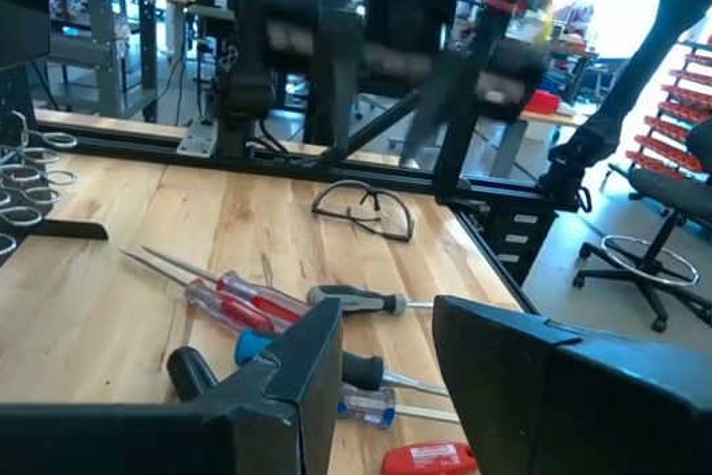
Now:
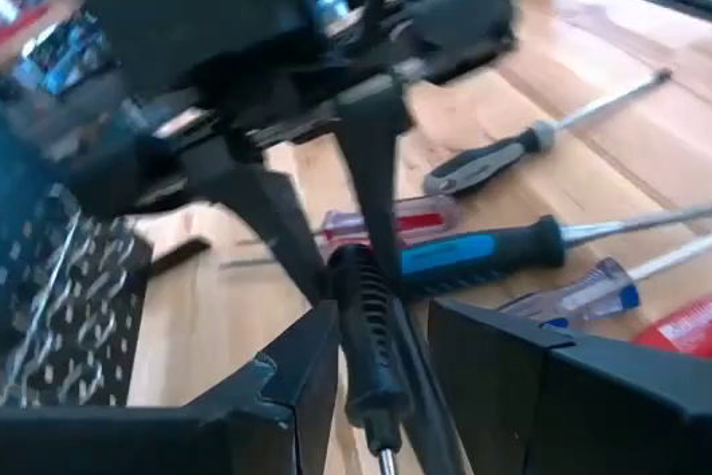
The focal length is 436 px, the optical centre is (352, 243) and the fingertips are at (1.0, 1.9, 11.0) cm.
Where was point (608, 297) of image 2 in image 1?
[377, 411]
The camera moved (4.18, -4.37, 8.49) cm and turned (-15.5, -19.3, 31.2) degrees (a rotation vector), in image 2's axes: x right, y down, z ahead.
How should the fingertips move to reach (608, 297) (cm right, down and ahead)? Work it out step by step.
Match in image 1: (377, 411)
Lens distortion: small
Without the rotation = (377, 411) rotated by (15.5, 19.3, -31.2) degrees = (579, 222)
Parallax in y = 222 - 297 = -75 px
Pixels from centre = 222 - 243 = -21 px
Depth = (focal length * move down - pixels from centre * move ahead) / parallax = (436 * (-4.37) - (-21) * 8.49) / (-75) = (-1905.32 - (-178.29)) / (-75) = -1727.03 / (-75) = 23.0 cm
Right of the camera = (x - centre x) * depth / focal length = (608 - 352) * 23.0 / 436 = 13.5 cm
Down from the camera = (y - centre y) * depth / focal length = (297 - 243) * 23.0 / 436 = 2.8 cm
From the fingertips = (right, down, depth) - fingertips = (13.5, 2.8, 23.0) - (1.0, 1.9, 11.0) = (12.5, 0.9, 12.0) cm
Between the fingers? no
